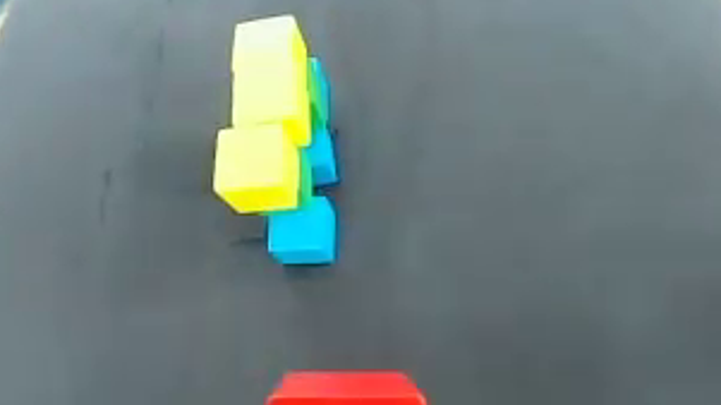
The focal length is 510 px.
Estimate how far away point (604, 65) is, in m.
0.296
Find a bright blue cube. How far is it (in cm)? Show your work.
Location: (303, 236)
Edges: (269, 231), (336, 231)
Span in pixels = 336 - 269 = 67 px
True span ≈ 3.6 cm
Depth = focal length × true span / span in pixels = 510 × 3.6 / 67 = 27.4 cm
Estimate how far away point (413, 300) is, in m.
0.278
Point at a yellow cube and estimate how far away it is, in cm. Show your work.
Location: (255, 156)
Edges: (257, 125), (257, 212)
Span in pixels = 212 - 125 = 87 px
True span ≈ 3.9 cm
Depth = focal length × true span / span in pixels = 510 × 3.9 / 87 = 22.9 cm
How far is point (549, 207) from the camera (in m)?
0.279
